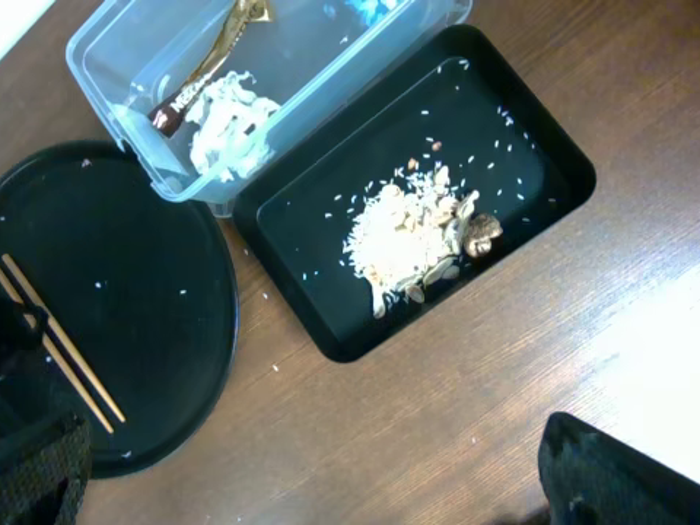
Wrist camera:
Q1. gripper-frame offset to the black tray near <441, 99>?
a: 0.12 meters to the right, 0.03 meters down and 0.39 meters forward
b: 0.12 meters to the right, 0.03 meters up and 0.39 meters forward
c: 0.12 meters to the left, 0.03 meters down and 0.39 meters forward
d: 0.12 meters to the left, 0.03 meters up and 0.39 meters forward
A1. b: 0.12 meters to the right, 0.03 meters up and 0.39 meters forward

